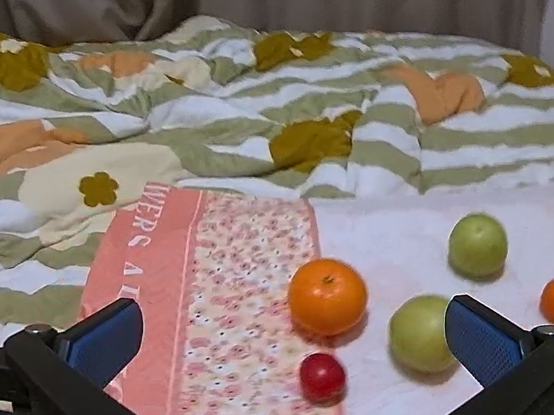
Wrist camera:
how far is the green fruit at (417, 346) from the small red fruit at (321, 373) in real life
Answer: About 7 cm
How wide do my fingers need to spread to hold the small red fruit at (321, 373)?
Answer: About 3 cm
